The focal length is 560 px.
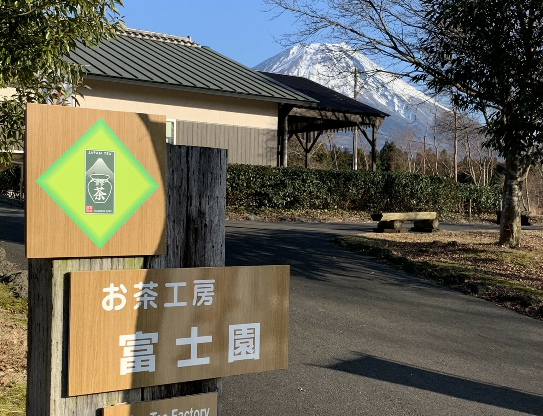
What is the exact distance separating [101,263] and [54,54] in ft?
11.8

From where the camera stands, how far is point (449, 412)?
15.5 feet

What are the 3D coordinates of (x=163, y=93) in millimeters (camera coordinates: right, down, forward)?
(-3901, -4150, 20359)

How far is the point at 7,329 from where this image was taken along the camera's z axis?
586 centimetres

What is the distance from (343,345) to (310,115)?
1804 cm

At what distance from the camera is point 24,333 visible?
19.1 feet

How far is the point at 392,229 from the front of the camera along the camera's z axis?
56.6 ft

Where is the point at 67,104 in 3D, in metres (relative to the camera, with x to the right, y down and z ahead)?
(-2.34, -1.20, 6.48)

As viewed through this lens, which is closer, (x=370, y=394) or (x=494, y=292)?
(x=370, y=394)

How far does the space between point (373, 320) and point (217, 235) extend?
17.9ft

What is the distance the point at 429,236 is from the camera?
16.6 metres

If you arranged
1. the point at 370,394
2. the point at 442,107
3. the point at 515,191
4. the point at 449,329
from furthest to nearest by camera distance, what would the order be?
the point at 442,107, the point at 515,191, the point at 449,329, the point at 370,394

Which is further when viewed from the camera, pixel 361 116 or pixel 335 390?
pixel 361 116

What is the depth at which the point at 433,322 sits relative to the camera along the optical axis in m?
7.70

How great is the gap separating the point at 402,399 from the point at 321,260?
6.77 metres

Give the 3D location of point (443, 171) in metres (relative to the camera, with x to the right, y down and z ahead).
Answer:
(18.79, -4.02, 61.59)

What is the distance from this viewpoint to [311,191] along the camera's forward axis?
888 inches

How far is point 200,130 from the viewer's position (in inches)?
833

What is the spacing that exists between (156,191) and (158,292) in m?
0.42

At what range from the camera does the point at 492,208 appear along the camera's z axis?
29594 mm

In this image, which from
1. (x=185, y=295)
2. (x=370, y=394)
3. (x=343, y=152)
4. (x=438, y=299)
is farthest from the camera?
(x=343, y=152)

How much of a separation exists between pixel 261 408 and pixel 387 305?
4.20m

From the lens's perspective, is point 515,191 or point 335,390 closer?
point 335,390
